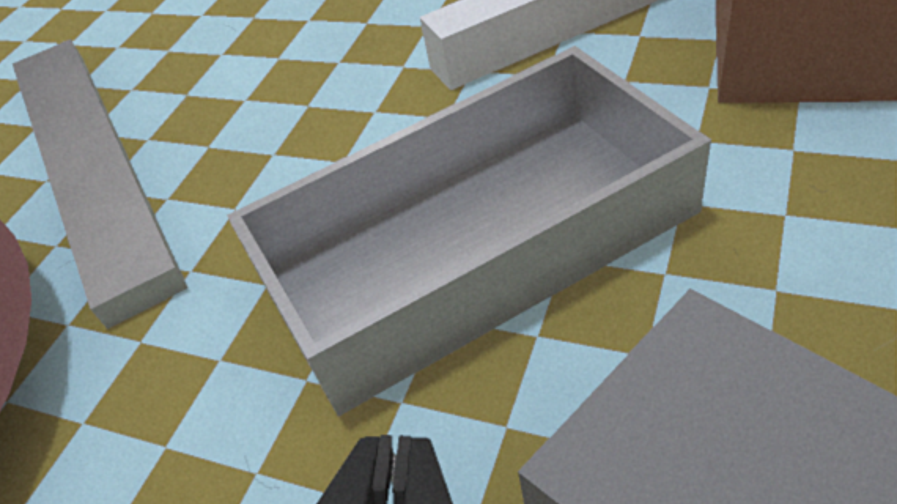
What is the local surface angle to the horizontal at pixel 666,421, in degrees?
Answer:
0 deg
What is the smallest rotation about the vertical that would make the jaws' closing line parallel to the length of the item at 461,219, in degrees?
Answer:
30 deg
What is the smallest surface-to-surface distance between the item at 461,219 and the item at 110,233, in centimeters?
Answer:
2 cm
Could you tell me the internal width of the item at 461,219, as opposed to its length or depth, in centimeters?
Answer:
5 cm
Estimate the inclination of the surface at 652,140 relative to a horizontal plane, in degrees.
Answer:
90 deg
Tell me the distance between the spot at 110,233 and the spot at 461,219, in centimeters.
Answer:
11 cm
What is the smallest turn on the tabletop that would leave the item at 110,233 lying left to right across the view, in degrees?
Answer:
60 deg
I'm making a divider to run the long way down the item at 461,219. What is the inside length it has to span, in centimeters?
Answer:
11 cm
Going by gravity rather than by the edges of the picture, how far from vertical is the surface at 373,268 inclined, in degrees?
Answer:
90 deg
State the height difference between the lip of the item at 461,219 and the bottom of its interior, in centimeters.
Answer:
2 cm
